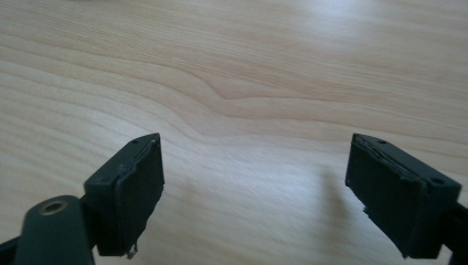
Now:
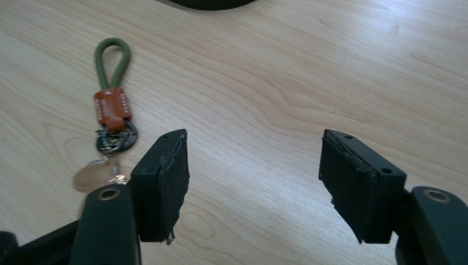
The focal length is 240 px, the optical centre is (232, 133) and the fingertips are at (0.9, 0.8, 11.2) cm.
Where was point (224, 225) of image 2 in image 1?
out of view
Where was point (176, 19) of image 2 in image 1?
[55, 12]
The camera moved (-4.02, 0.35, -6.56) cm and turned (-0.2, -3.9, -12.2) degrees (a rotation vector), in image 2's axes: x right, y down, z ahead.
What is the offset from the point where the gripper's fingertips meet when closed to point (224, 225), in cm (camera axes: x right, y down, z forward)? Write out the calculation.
Same point in image 1: out of view, so can't triangulate
Depth ≈ 16.4 cm
Right of the camera = (x - centre x) * depth / focal length = (224 - 232) * 16.4 / 240 = -0.5 cm
Down from the camera = (y - centre y) * depth / focal length = (225 - 133) * 16.4 / 240 = 6.3 cm
From the fingertips = (right, down, depth) - fingertips = (-0.5, 6.3, 16.4) - (0.9, 0.8, 11.2) = (-1.4, 5.5, 5.2) cm
Between the fingers? no
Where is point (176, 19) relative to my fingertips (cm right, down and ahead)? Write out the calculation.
Same point in image 1: (55, 12)
Lens distortion: small
Corrected for the turn = (55, 12) rotated by (0.2, 3.9, 12.2) degrees = (106, -16)
Disparity in x = 106 - 176 = -70 px
Pixels from centre = 106 - 232 = -126 px
Depth = (focal length * move right - pixels from centre * move ahead) / disparity = (240 * (-4.02) - (-126) * (-6.56)) / (-70) = (-964.8 - 826.56) / (-70) = -1791.36 / (-70) = 25.6 cm
Right of the camera = (x - centre x) * depth / focal length = (176 - 232) * 25.6 / 240 = -6.0 cm
Down from the camera = (y - centre y) * depth / focal length = (19 - 133) * 25.6 / 240 = -12.2 cm
From the fingertips = (right, down, depth) - fingertips = (-6.0, -12.2, 25.6) - (0.9, 0.8, 11.2) = (-6.9, -13.0, 14.4) cm
Between the fingers? no
